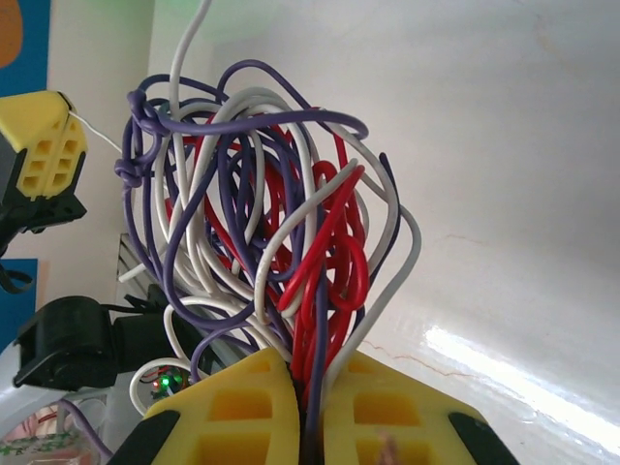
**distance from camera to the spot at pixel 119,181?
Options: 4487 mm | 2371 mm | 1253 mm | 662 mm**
662 mm

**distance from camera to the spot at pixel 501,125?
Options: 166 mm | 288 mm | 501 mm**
166 mm

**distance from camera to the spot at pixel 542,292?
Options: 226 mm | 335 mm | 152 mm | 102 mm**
152 mm

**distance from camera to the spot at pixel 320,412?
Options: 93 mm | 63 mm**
63 mm

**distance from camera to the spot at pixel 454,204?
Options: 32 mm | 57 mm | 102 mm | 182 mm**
182 mm

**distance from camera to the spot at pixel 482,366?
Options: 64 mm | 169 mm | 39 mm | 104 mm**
169 mm

